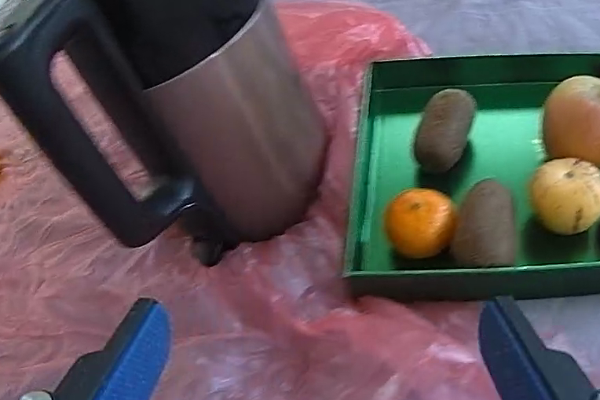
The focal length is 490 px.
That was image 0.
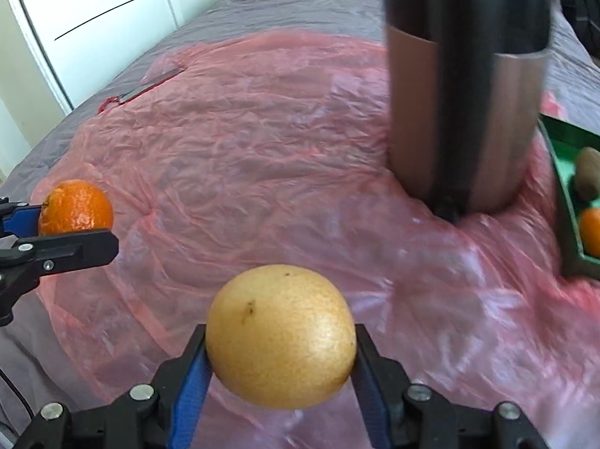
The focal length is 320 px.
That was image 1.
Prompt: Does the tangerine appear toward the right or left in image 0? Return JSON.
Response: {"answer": "right"}

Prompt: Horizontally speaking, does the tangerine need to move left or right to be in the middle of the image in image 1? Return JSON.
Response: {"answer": "right"}

